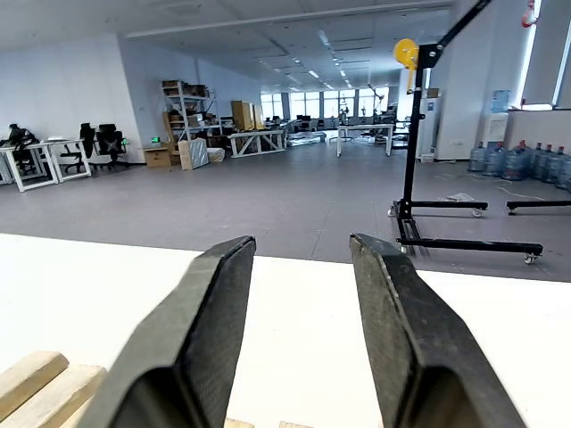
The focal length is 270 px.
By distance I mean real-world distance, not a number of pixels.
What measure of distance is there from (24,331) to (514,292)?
0.528 meters

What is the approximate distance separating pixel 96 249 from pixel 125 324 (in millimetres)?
223

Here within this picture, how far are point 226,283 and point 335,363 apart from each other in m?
0.197

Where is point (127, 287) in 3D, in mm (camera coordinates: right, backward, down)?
(-213, -345, 77)

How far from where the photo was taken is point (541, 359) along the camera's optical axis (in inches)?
8.67

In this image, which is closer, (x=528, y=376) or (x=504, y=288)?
(x=528, y=376)

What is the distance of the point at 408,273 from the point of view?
0.220 ft

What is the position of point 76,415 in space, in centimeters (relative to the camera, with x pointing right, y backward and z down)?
(-15.4, -18.9, 13.3)

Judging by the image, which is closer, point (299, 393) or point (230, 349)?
point (230, 349)

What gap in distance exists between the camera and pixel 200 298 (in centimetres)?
6.2

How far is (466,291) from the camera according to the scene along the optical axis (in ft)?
0.989

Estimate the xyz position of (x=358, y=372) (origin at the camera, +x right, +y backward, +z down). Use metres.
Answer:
(0.053, -0.223, 0.119)

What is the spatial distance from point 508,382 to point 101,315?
1.284ft

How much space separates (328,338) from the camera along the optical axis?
25.5cm

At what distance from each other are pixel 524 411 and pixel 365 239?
213 mm

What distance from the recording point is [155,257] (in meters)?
0.409

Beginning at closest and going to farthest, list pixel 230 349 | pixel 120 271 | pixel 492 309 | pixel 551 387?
pixel 230 349 → pixel 551 387 → pixel 492 309 → pixel 120 271

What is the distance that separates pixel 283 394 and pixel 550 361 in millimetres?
220

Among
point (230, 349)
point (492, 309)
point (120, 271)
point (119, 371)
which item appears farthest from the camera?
point (120, 271)

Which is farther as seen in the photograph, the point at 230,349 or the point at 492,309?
the point at 492,309

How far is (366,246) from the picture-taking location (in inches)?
3.17

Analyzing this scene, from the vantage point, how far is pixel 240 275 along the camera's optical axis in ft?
0.272

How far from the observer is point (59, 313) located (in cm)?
30.7
